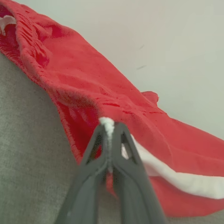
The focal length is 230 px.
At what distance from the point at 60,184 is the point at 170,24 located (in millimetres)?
416

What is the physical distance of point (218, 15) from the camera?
0.47 metres

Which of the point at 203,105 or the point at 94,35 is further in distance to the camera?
the point at 203,105

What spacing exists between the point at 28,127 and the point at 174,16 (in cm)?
39.9

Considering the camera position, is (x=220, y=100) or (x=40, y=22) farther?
(x=220, y=100)

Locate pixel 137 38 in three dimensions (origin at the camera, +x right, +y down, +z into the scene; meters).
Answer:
(0.052, -0.151, 0.477)

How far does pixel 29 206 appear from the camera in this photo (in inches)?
5.00

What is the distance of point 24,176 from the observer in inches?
5.39

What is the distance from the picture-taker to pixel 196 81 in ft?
1.84

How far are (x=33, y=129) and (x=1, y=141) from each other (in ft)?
0.10

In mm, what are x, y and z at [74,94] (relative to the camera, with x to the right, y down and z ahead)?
(-25, -12, 155)

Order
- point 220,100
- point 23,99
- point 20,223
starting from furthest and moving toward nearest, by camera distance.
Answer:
point 220,100, point 23,99, point 20,223

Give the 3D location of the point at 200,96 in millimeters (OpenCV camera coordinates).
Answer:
(227, -39, 590)

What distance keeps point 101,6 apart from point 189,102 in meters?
0.33

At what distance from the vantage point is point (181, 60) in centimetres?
52.0

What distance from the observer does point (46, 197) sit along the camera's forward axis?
13.8cm

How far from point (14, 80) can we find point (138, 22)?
0.33m

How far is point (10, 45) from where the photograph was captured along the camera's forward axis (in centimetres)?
20.9

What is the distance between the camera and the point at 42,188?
0.14 meters

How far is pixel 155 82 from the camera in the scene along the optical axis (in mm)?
548

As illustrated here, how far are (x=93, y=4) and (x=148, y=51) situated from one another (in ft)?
0.49

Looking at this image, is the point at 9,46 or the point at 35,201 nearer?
the point at 35,201

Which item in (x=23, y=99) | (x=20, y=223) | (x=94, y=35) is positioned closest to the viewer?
(x=20, y=223)
